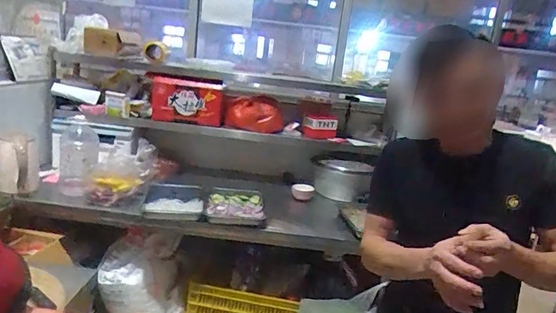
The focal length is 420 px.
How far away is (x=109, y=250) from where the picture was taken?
183.3 centimetres

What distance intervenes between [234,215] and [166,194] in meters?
0.35

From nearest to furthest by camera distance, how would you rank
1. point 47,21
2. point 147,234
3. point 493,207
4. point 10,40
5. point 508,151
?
point 508,151, point 493,207, point 147,234, point 10,40, point 47,21

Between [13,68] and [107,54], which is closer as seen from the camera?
[13,68]

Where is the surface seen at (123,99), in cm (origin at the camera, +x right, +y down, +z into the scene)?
(-72.3, -26.6, 198.6)

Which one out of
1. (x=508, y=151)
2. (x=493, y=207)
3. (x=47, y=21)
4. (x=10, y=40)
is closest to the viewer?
(x=508, y=151)

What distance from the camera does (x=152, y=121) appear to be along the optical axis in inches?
81.31

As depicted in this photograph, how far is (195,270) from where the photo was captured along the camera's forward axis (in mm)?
1859

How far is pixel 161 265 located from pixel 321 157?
2.981ft

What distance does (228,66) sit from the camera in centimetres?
192.0

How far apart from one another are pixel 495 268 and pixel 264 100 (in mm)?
1506

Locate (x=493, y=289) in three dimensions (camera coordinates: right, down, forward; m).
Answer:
(0.480, 0.296, 0.946)

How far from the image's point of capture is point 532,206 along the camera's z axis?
0.98 m

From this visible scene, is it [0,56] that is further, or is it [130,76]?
[130,76]

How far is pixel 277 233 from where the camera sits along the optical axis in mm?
1720

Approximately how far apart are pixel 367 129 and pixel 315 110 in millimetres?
340

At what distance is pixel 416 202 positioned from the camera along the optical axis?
108.8 centimetres

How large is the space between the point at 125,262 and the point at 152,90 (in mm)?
799

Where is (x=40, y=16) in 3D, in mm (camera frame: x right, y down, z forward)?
(-1108, -653, 1979)

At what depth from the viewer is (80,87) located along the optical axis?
2016 mm

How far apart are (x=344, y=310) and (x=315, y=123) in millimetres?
979

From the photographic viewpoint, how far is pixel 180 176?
1984 millimetres

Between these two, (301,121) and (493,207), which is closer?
(493,207)
